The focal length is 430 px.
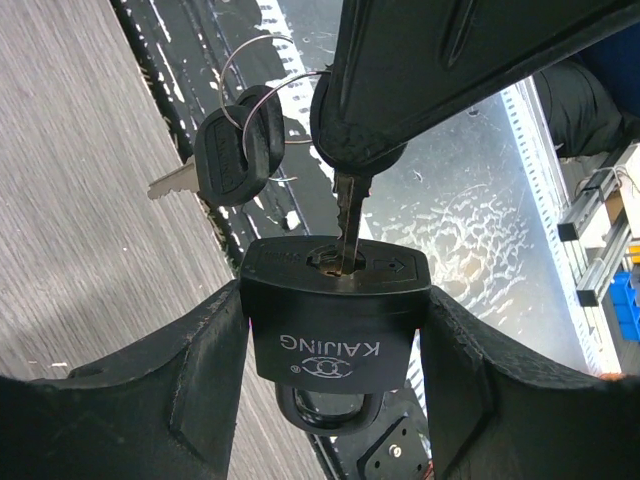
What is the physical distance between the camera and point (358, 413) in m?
0.159

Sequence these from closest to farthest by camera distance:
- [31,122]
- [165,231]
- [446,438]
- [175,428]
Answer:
[175,428] < [446,438] < [31,122] < [165,231]

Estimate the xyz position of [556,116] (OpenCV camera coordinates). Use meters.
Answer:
(0.437, -0.228, 0.778)

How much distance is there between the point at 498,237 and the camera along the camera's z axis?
0.533 meters

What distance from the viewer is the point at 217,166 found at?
115 millimetres

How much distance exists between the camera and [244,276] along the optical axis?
0.125 meters

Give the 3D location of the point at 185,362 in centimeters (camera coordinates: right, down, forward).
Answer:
(-2.6, 2.3, 8.3)

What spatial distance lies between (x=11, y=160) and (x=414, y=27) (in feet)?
0.776

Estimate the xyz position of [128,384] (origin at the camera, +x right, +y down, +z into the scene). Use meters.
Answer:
(-0.028, 0.021, 0.063)

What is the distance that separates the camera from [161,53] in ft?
0.965

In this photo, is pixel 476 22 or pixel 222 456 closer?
pixel 476 22

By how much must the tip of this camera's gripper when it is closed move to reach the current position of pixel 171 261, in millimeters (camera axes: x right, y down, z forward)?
(-99, -5, 132)

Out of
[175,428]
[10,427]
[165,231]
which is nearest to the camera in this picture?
[10,427]

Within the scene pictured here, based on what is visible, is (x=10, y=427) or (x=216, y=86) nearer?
(x=10, y=427)

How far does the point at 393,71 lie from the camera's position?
0.093 m

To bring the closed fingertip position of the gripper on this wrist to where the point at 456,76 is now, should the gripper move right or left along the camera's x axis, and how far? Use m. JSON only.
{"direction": "right", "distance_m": 0.025}

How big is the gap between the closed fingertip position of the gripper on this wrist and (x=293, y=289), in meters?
0.032

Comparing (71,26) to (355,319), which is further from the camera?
(71,26)

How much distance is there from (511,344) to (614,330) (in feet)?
11.831

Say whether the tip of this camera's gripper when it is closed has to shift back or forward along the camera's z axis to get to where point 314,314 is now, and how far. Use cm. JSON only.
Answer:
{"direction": "back", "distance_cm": 2.6}

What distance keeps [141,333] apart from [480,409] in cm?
23.6

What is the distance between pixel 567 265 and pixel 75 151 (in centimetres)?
66.9

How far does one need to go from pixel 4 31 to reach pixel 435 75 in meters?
0.259

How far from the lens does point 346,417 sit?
16.4cm

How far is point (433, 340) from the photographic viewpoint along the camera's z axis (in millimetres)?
111

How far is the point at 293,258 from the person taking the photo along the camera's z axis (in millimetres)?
130

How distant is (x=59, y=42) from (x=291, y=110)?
0.162m
